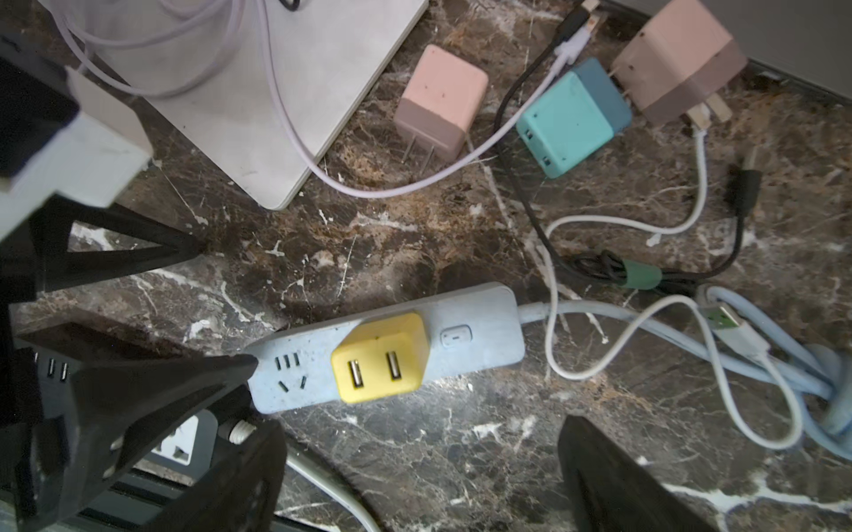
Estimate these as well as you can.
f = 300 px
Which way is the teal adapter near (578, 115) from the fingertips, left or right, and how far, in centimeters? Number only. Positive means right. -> 8.2
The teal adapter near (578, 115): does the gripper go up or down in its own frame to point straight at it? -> up
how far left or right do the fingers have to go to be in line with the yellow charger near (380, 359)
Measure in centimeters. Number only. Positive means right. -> -2.1
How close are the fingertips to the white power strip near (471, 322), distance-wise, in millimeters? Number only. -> 87
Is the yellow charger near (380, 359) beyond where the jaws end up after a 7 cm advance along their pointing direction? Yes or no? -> no
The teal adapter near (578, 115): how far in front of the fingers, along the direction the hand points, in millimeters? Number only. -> 116
